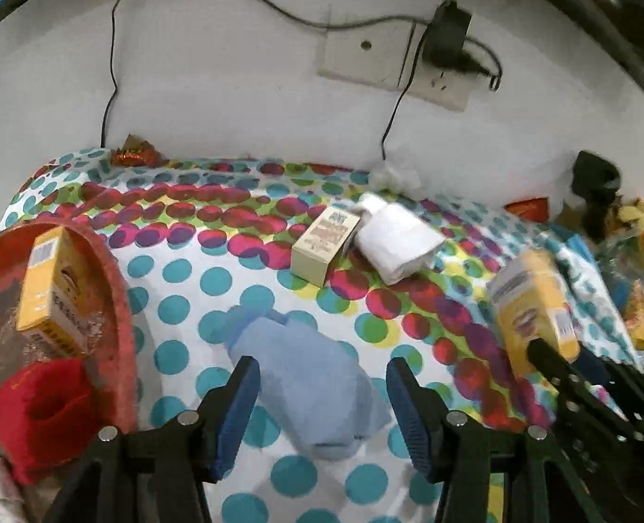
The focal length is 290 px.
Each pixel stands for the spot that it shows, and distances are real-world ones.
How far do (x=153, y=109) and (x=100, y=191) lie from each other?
4.65 inches

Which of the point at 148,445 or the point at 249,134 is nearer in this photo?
the point at 148,445

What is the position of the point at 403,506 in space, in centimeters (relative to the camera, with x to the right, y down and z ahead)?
(4.6, 13.4, 11.0)

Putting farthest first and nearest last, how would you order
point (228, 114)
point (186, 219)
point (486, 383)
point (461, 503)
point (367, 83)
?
point (228, 114) > point (367, 83) > point (186, 219) > point (486, 383) > point (461, 503)

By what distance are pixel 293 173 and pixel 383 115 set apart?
0.125 m

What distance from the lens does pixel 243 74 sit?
256 millimetres

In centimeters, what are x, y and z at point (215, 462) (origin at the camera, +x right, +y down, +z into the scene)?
(-2.9, 5.3, 5.9)

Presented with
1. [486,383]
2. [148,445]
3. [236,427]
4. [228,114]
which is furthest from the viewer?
[228,114]

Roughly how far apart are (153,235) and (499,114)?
400 mm

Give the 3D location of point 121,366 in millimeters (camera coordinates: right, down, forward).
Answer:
(-98, 49, 107)

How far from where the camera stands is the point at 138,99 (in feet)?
0.852

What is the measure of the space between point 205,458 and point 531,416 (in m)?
0.225

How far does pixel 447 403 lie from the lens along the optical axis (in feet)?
0.520

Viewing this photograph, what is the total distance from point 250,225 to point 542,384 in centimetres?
29.2

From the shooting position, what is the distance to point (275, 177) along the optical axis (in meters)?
0.308

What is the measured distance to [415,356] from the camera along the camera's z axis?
181 mm

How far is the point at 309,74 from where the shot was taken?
25.9 cm

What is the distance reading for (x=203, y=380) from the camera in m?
0.148

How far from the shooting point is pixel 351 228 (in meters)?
0.218

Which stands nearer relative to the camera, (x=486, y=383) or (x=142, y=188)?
(x=486, y=383)

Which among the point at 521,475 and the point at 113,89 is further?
the point at 113,89

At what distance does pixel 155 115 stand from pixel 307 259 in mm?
282

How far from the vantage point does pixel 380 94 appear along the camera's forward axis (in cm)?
27.3
